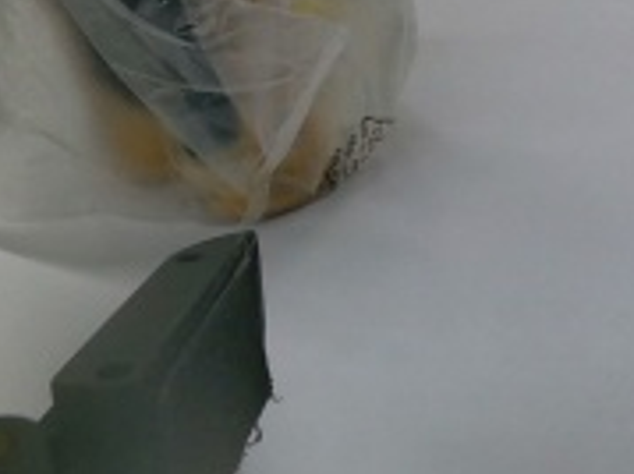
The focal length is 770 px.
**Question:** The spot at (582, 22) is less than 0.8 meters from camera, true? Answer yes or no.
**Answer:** yes

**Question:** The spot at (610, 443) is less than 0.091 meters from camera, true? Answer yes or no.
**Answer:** no

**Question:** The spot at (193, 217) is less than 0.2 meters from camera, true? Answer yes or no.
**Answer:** no

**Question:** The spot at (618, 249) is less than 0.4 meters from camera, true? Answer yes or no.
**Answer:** yes

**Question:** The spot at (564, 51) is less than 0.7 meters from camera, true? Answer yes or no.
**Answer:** yes

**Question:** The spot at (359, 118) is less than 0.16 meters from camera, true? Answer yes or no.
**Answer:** no

